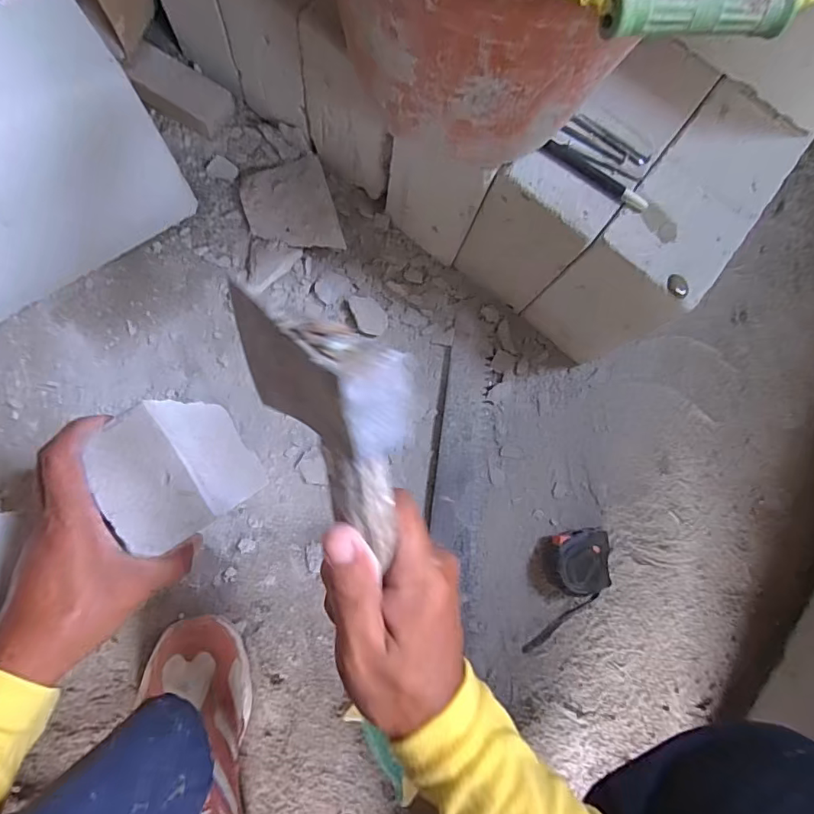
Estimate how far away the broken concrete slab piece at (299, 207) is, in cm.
56.1
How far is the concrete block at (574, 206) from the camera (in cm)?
51.9
